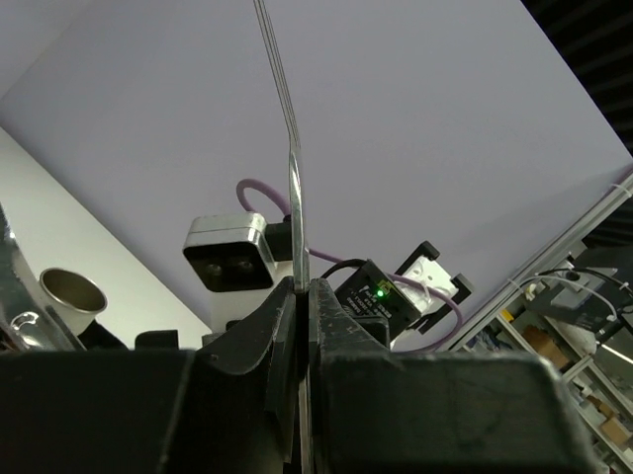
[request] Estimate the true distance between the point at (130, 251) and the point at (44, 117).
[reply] 318 mm.
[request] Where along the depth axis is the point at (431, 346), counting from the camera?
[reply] 767 mm.
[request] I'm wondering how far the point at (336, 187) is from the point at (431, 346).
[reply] 370 mm.
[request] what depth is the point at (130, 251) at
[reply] 821 mm.
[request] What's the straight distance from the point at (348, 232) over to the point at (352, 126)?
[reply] 212 mm.
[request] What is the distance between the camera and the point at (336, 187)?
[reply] 786 mm.
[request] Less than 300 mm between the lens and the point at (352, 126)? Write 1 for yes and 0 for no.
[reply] 0
